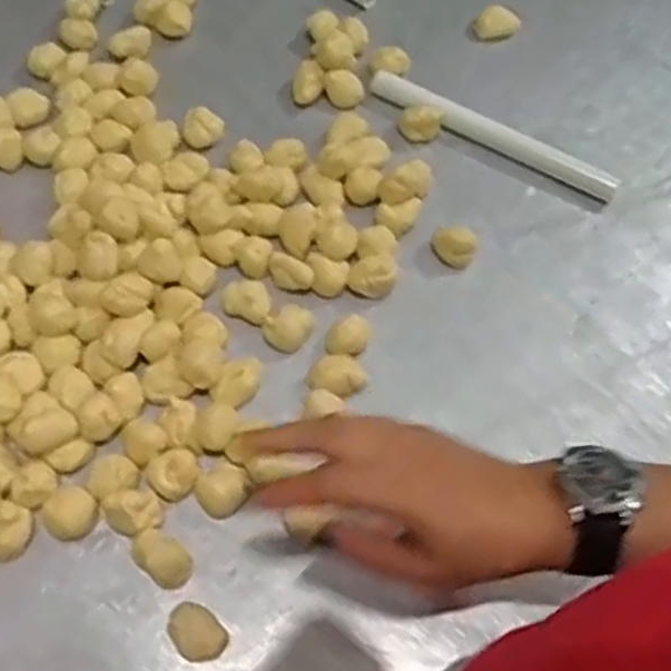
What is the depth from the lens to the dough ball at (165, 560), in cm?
50.2
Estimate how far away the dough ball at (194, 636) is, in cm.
49.6
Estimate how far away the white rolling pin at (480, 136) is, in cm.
66.5
